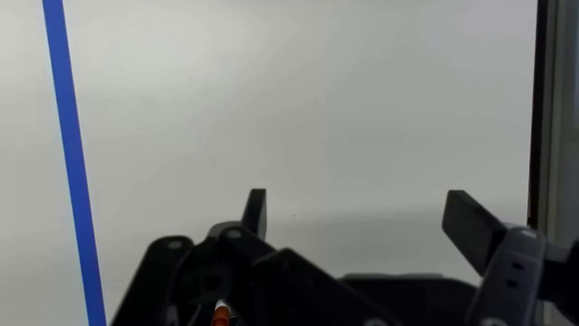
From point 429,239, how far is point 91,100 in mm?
491

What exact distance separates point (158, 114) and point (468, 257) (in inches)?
15.43

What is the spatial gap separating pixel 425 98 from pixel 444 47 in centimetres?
6.8

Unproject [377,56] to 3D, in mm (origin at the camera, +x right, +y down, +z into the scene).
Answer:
(113, -141, 432)

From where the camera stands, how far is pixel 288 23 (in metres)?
0.42

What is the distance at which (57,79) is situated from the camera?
0.41 meters

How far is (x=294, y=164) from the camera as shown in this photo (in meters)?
0.45

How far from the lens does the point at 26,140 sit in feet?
1.39

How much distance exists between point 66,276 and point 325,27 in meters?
0.48

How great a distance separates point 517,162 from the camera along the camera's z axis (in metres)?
0.46

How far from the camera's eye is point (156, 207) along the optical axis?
445 millimetres

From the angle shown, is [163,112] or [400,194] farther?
[400,194]

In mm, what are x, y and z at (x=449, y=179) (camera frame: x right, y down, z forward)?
(221, 20, 461)

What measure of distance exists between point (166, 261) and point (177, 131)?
358mm

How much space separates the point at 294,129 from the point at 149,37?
214mm

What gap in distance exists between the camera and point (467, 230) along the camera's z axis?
0.14 meters

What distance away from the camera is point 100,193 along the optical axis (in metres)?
0.44

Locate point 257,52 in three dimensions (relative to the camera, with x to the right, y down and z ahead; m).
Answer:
(-0.043, -0.143, 0.423)

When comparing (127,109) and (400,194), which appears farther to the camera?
(400,194)

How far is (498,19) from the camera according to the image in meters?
0.43
